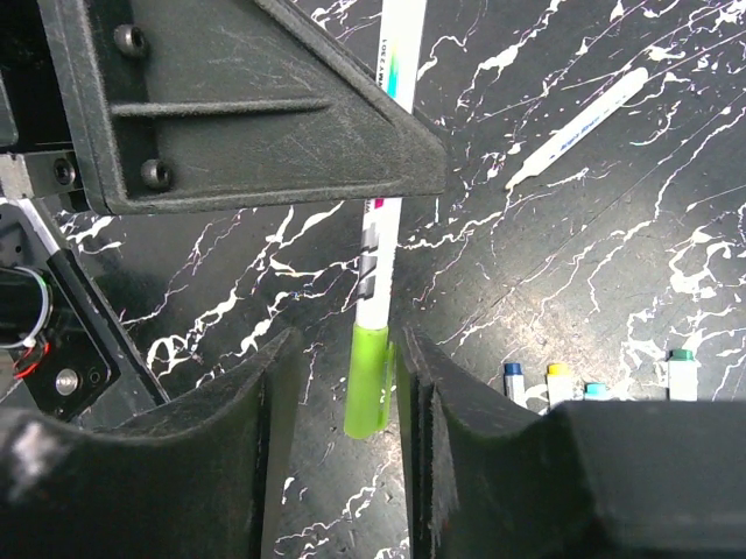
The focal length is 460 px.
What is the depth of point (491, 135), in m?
0.313
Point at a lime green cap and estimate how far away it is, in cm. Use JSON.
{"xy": [371, 358], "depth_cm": 15.0}
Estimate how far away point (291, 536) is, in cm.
30.1
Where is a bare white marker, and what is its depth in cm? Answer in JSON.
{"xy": [631, 84], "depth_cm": 29.4}
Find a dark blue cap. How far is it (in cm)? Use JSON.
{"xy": [511, 367], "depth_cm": 28.0}
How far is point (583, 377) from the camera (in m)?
0.276
